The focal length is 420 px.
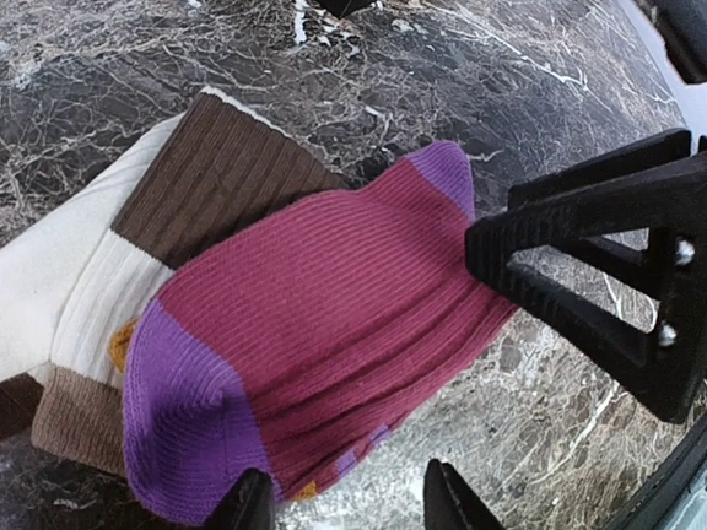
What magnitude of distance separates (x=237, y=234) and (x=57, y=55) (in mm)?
123

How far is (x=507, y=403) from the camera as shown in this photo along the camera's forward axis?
18.5cm

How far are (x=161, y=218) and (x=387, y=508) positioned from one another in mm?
134

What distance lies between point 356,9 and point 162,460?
0.779 ft

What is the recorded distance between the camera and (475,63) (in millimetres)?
254

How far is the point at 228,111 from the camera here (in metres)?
0.137

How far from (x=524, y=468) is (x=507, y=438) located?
0.021m

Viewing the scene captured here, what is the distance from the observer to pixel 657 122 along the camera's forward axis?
425 millimetres

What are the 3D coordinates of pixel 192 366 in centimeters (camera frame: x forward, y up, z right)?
(10.7, -2.8, -4.4)

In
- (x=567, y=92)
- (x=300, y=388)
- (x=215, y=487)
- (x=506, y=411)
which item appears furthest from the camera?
(x=567, y=92)

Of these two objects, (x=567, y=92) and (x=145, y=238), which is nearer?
(x=145, y=238)

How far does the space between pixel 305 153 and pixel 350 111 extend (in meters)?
0.055

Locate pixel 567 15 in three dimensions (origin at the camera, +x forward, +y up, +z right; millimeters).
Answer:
(386, 287, 250)

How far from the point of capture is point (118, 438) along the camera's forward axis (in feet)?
0.352

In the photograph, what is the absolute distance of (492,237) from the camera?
0.118 metres

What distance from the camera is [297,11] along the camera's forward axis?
7.76 inches

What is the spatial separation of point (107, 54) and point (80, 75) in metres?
0.016

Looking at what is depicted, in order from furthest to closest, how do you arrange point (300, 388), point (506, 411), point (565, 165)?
point (565, 165)
point (506, 411)
point (300, 388)

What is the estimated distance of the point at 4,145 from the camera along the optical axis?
0.382 feet

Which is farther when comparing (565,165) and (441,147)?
(565,165)

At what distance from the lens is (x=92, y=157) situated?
0.435 ft

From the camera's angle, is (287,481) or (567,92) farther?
(567,92)

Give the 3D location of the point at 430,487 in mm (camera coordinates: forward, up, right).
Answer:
(86, -51, 18)
